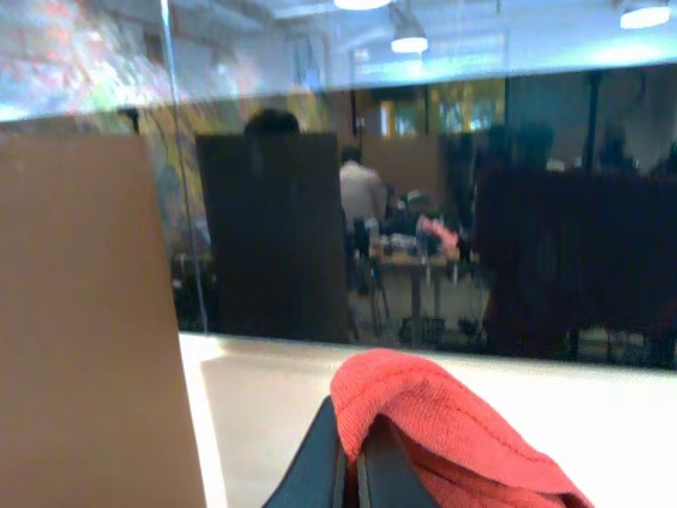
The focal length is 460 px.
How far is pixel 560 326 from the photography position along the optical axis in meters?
0.714

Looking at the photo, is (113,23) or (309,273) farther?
(113,23)

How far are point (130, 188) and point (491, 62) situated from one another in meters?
0.587

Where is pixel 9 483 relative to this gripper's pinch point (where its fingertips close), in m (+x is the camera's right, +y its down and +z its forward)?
(-0.394, 0.239, 0.459)

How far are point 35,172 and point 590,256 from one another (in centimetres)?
76.6

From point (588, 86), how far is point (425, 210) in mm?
305

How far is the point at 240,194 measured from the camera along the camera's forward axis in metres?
0.881

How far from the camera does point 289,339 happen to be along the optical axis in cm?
90.3

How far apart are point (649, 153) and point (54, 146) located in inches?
31.70

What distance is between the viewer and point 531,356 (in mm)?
726

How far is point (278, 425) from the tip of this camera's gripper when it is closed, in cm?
80.0

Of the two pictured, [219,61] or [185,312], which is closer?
[219,61]

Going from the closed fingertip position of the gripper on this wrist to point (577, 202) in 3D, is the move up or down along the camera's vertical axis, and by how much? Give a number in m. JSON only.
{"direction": "up", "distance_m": 0.112}

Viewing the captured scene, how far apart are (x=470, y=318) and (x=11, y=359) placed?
0.651 metres

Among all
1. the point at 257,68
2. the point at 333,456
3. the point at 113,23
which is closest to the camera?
the point at 333,456

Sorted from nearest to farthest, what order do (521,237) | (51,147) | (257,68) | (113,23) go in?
(51,147)
(521,237)
(257,68)
(113,23)

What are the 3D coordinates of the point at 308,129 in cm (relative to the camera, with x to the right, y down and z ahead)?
(-5.4, -22.4, 82.7)

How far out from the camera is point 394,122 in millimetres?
772

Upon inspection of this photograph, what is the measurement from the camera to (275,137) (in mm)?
847

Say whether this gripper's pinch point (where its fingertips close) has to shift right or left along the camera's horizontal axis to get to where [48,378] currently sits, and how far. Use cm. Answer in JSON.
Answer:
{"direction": "left", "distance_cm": 37.1}

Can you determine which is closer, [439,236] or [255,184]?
[439,236]

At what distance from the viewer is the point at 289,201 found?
856 millimetres

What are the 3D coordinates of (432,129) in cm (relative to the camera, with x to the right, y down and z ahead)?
(15.5, -20.6, 75.1)

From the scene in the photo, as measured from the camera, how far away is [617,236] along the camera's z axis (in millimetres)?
666

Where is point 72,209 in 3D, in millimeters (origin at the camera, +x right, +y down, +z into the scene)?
(-348, -58, 610)

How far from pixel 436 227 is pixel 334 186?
19.5cm

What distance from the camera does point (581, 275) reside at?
0.692 metres
